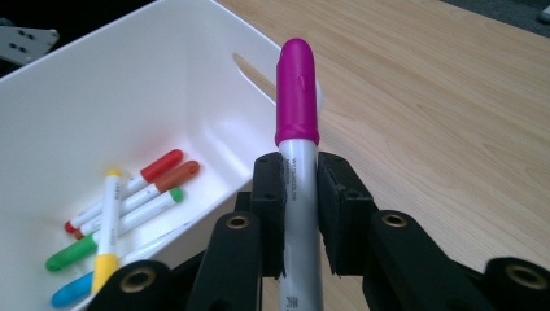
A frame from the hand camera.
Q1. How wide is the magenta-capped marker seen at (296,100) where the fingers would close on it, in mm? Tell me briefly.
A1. Around 16mm across.

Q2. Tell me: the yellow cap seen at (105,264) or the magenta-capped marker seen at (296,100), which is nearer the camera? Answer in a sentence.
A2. It's the magenta-capped marker.

